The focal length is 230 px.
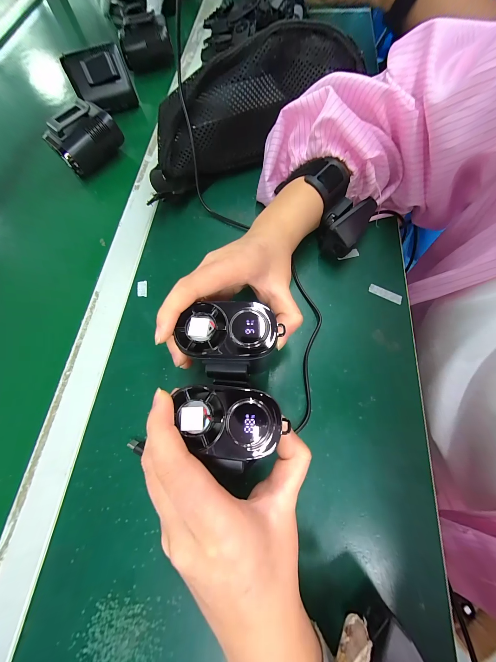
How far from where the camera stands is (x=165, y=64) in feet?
1.302

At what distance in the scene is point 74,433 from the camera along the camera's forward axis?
0.670ft

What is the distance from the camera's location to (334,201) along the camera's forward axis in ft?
0.730

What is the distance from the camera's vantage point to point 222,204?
0.285 metres

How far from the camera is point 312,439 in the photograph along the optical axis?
0.195m

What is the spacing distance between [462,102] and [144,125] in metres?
0.452

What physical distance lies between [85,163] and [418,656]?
549 millimetres

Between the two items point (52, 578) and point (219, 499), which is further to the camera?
point (52, 578)

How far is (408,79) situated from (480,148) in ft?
0.363

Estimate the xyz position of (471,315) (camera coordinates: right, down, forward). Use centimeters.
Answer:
(18.2, -1.3, 18.4)

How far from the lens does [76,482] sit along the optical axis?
0.191 meters

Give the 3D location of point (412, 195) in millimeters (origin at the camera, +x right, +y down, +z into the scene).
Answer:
(162, -134, 223)

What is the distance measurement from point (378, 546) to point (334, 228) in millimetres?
270

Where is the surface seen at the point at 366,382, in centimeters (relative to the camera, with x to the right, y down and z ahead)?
(10.9, 4.8, 20.8)

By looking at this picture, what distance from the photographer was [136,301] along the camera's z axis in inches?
9.69

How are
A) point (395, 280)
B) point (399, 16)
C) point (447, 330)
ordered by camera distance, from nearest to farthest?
point (447, 330) < point (395, 280) < point (399, 16)

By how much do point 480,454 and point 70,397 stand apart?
0.370 m

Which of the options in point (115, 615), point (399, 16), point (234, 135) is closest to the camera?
point (115, 615)

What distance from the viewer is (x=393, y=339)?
0.724 ft

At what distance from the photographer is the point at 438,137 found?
17.7 centimetres

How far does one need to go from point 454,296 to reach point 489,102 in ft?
0.452

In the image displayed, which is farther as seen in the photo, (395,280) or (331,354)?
(395,280)

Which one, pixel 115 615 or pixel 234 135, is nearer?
pixel 115 615
